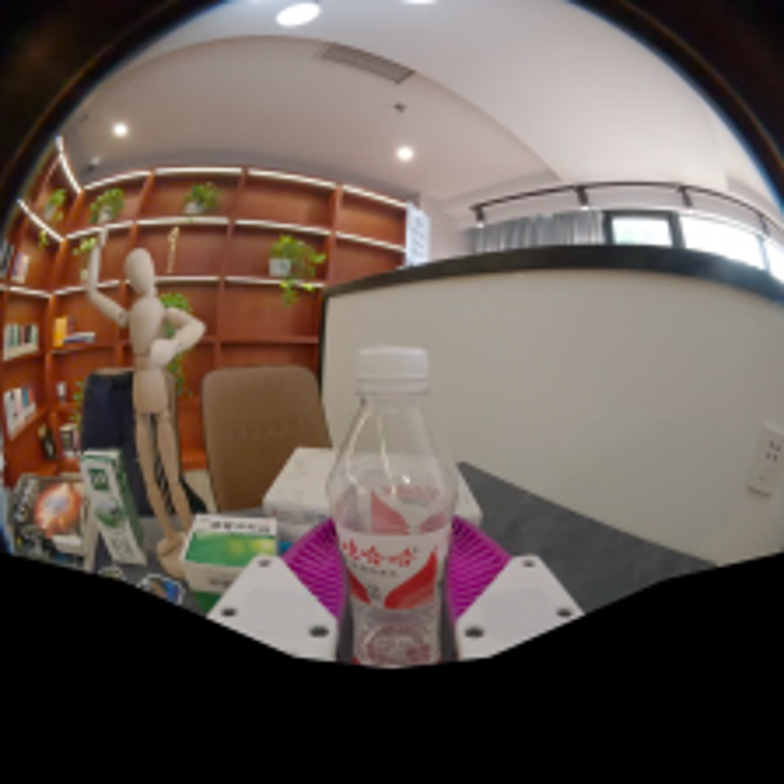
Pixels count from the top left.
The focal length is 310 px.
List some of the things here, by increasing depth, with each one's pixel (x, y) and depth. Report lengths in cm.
1. green white box: [218, 547]; 19.8 cm
2. wooden mannequin figure: [159, 334]; 20.9 cm
3. white box: [295, 498]; 29.6 cm
4. brown chair: [253, 418]; 83.6 cm
5. green potted plant: [204, 197]; 148.3 cm
6. green potted plant: [176, 369]; 164.3 cm
7. grey curtain: [579, 225]; 188.6 cm
8. green potted plant: [292, 260]; 193.3 cm

